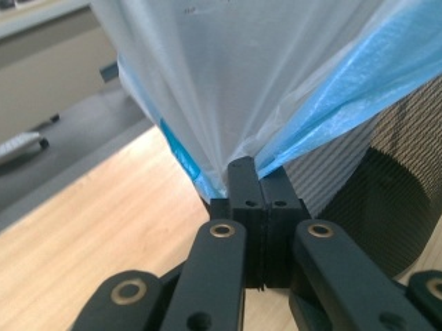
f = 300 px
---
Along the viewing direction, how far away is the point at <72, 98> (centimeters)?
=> 136.7 centimetres
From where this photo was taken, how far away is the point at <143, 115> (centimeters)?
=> 183.3 centimetres
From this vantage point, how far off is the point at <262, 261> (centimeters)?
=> 8.5 centimetres
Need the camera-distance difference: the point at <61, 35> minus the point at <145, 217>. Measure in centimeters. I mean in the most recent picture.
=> 90.6 centimetres
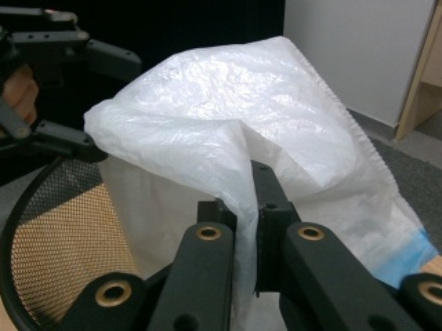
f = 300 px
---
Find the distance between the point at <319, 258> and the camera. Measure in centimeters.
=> 6.1 centimetres
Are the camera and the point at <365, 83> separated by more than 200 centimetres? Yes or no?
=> no
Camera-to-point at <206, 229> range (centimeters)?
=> 7.2 centimetres
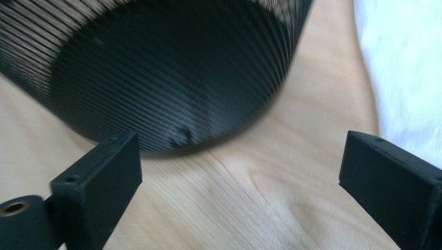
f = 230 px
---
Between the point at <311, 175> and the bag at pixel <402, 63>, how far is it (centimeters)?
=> 14.1 centimetres
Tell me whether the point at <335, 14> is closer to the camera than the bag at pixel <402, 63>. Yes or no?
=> no
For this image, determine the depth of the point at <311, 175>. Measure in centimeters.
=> 14.5 centimetres
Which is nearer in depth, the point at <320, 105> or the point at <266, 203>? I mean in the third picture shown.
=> the point at <266, 203>
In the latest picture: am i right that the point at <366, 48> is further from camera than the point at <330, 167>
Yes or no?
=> yes
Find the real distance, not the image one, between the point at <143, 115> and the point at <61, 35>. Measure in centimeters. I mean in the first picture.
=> 66.3 centimetres
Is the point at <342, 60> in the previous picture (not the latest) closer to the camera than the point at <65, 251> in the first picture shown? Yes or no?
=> no
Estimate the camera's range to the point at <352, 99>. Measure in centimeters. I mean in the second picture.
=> 160.5 centimetres
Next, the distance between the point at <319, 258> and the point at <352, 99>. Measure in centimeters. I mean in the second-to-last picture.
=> 172.7 centimetres
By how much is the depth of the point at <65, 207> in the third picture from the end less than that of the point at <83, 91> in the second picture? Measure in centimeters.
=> 107.1 centimetres
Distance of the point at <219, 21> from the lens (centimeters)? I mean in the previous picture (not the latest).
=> 151.3 centimetres
